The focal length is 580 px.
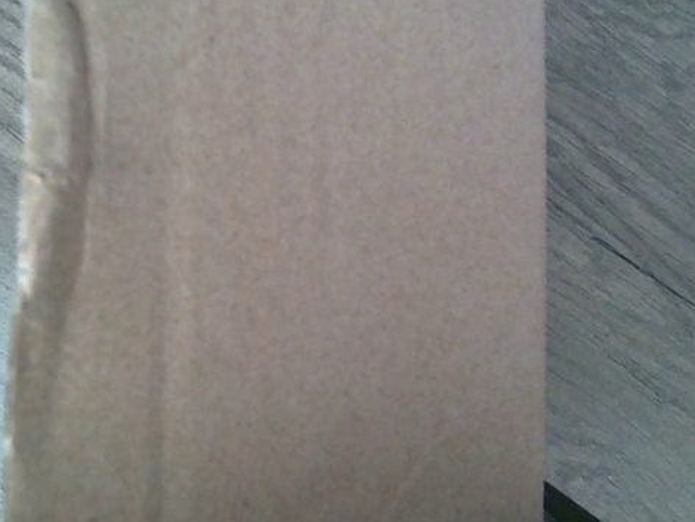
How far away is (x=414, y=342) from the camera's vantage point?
7.4 cm

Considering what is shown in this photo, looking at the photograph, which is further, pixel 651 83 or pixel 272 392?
pixel 651 83

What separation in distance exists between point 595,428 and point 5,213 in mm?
291

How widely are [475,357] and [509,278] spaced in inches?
0.45

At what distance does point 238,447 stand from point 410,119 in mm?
47

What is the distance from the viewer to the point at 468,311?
76mm

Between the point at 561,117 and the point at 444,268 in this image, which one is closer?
the point at 444,268

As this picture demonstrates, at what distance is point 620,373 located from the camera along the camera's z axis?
0.863 ft

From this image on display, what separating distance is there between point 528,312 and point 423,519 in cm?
3.0

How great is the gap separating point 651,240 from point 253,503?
0.249 meters

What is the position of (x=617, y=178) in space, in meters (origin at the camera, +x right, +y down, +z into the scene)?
(0.120, -0.037, 0.267)

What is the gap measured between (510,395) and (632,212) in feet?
0.722

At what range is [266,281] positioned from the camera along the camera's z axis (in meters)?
0.071

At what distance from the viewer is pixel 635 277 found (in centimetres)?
26.5

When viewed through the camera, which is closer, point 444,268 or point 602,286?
point 444,268

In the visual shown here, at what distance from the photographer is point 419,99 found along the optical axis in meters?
0.078

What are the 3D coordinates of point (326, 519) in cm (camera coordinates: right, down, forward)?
(-0.3, 3.2, 6.9)

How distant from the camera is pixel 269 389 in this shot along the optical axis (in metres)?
0.070

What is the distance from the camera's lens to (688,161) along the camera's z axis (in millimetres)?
268

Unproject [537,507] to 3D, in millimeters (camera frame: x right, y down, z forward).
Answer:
(24, 32, 75)

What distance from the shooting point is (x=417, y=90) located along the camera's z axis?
0.254ft
